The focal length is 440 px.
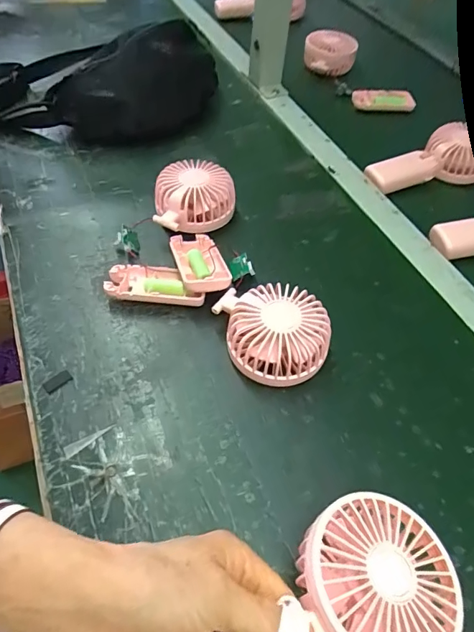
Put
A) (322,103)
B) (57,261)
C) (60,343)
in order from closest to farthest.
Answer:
(60,343) < (57,261) < (322,103)

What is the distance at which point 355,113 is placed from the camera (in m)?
0.724

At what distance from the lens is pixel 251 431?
1.150 ft

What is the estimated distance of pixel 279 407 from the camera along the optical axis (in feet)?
1.198

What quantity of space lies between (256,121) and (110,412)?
19.32 inches

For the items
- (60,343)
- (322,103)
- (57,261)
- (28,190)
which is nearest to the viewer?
(60,343)

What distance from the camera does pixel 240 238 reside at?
1.606 feet

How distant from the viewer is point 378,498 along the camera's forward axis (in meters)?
0.272

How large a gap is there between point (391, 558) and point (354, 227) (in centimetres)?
35.1

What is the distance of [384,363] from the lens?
1.316 feet

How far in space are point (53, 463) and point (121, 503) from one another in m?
0.062

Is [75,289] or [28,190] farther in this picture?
[28,190]

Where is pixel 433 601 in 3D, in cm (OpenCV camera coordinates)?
(10.7, 15.5, 23.9)

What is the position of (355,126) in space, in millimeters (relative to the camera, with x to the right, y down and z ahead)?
(199, -317, 734)

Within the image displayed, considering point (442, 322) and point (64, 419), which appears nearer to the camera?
point (64, 419)

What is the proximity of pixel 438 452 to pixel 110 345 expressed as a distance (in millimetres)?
290

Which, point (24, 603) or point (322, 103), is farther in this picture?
point (322, 103)

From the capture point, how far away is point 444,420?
0.367 metres

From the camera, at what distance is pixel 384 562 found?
24.4cm

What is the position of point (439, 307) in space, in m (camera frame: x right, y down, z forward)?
(0.204, -0.009, 0.444)

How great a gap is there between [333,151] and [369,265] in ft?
0.700

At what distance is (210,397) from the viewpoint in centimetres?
37.0

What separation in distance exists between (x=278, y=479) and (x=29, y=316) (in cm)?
26.5
